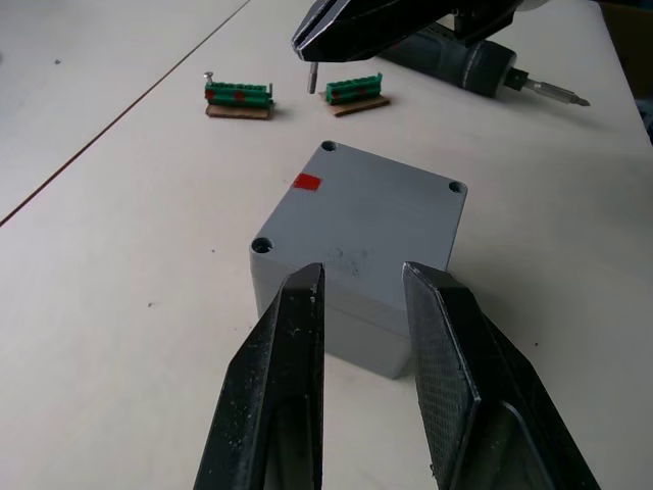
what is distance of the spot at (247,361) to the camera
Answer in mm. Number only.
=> 66
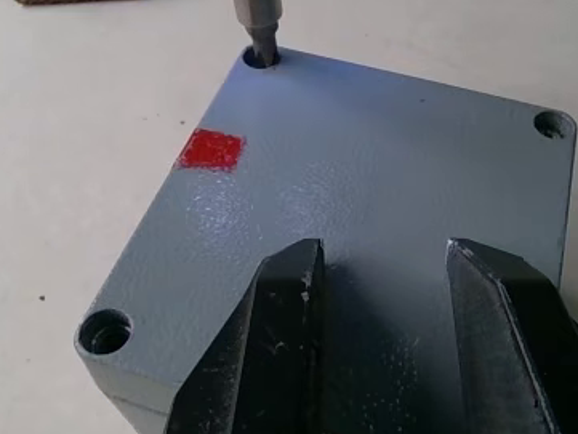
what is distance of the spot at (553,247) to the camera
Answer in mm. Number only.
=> 103
